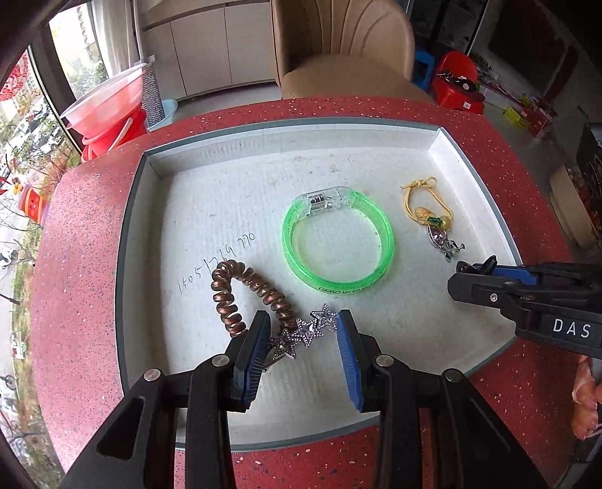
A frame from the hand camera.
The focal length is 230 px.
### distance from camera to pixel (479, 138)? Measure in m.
Approximately 0.260 meters.

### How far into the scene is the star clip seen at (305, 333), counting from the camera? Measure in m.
Approximately 0.129 meters.

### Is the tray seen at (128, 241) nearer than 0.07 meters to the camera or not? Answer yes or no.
No.

